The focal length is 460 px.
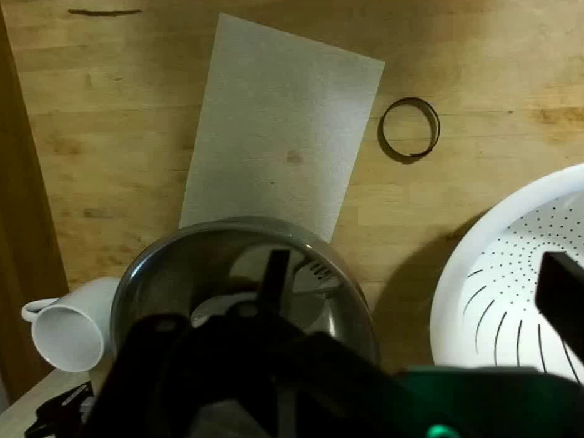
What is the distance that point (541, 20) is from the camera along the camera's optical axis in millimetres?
413

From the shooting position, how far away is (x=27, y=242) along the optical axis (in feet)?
6.137

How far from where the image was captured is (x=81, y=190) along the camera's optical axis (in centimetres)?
57.4

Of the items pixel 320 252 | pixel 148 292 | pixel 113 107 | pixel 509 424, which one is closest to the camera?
pixel 509 424

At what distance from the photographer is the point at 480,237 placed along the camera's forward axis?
33.1cm

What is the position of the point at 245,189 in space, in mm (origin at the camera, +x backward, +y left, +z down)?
(-522, 51, -33)

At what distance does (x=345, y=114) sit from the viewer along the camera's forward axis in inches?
18.68

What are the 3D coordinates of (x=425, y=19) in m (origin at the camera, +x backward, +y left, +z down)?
(-0.434, -0.128, -0.193)

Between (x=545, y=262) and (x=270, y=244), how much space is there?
401mm

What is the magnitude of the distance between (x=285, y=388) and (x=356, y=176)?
1.354 ft

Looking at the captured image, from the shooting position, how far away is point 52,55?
528 millimetres

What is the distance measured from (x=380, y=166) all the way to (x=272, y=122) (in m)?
0.125

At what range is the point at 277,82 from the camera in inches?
18.91

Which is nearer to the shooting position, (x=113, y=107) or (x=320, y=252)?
(x=320, y=252)

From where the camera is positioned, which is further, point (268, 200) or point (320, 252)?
point (268, 200)

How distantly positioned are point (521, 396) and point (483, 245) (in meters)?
0.270

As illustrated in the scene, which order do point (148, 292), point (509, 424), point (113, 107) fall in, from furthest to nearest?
point (113, 107)
point (148, 292)
point (509, 424)

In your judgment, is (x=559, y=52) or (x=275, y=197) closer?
(x=559, y=52)

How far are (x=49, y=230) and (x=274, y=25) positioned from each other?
5.448 ft

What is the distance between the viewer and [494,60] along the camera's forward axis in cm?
43.1

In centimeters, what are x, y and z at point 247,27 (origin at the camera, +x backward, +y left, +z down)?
(-47.1, 4.4, -19.5)

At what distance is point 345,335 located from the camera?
488mm

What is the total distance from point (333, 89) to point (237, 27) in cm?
11.7
